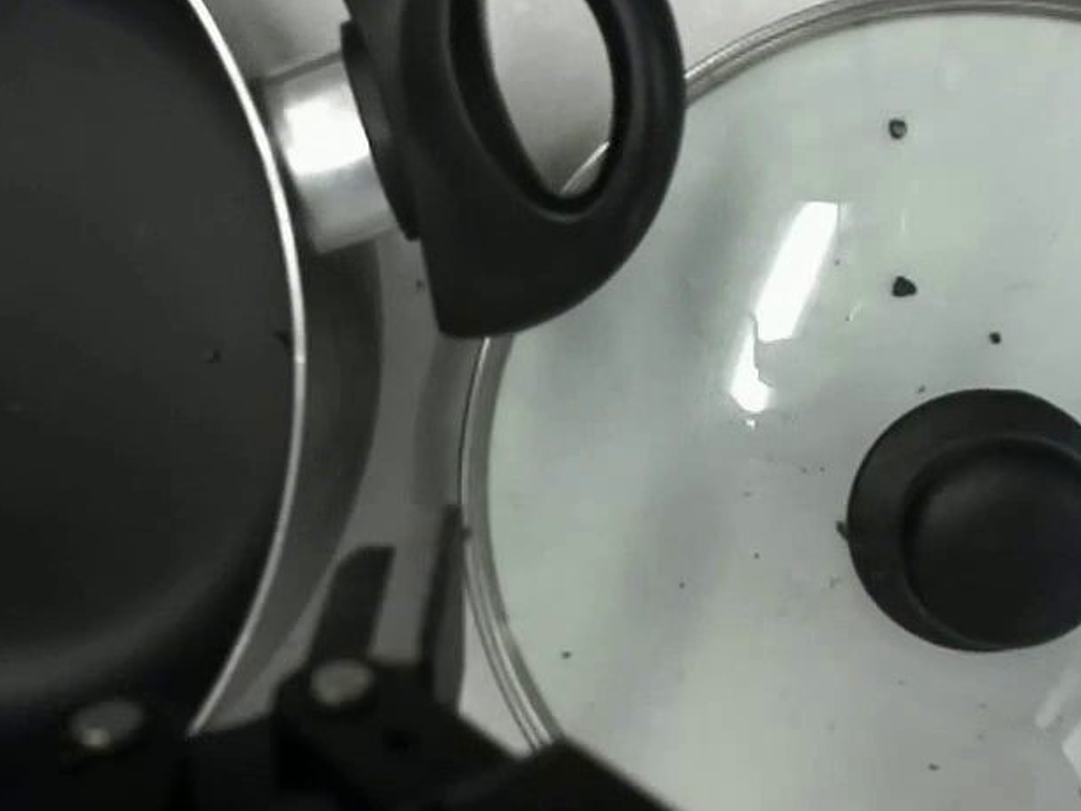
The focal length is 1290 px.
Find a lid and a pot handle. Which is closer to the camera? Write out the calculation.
Lid: at (1039, 297), depth ~ 32.8 cm
Pot handle: at (522, 244), depth ~ 23.0 cm
Compare the depths: 23.0 < 32.8
Closer: pot handle
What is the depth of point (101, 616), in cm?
35.6
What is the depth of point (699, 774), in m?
0.350
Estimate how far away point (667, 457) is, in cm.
34.2
